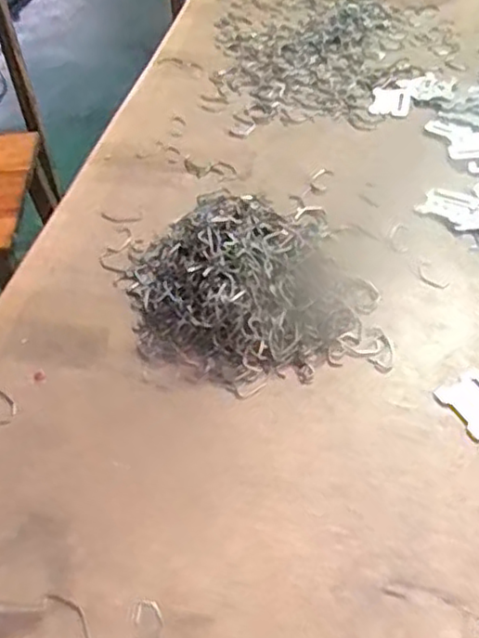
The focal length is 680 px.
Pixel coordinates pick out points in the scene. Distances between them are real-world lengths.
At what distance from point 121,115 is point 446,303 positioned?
1.493ft

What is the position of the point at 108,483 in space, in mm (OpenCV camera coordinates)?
(-97, 120, 503)

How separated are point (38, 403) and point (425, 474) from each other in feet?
0.992

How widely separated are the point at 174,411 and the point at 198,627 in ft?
0.531

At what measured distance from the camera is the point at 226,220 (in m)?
0.568

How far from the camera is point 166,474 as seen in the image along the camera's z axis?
0.506 m

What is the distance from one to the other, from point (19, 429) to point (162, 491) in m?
0.128

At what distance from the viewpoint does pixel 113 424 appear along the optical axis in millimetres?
537

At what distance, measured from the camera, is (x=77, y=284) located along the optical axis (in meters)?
0.622

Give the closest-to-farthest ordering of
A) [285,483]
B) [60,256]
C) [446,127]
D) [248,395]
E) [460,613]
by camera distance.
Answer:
[460,613] → [285,483] → [248,395] → [60,256] → [446,127]

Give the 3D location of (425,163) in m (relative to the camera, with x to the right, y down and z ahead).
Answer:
(0.201, -0.168, 0.725)

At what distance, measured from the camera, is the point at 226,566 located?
1.490 feet

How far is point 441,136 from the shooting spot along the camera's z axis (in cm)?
75.4

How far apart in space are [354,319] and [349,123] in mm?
312

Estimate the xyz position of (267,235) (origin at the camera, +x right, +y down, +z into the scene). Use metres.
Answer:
(0.024, -0.072, 0.581)

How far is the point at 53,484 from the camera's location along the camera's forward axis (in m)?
0.502

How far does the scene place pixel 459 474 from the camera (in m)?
0.490

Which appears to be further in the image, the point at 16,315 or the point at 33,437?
the point at 16,315

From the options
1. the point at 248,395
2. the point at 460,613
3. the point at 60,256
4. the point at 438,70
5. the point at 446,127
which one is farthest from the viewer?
the point at 438,70

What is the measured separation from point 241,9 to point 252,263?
1.960 feet

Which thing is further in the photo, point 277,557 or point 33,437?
point 33,437

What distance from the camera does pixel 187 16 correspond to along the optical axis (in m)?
0.980

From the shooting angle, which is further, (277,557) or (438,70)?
(438,70)
